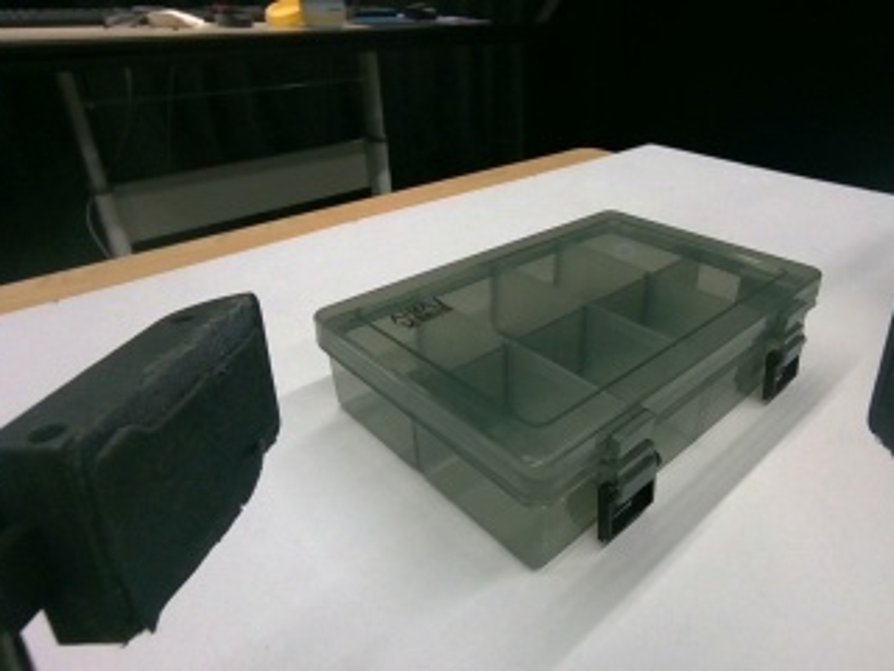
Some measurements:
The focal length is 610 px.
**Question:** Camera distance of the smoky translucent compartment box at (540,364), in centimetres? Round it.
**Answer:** 23 centimetres

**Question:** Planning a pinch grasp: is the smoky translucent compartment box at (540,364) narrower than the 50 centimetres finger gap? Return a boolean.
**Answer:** true

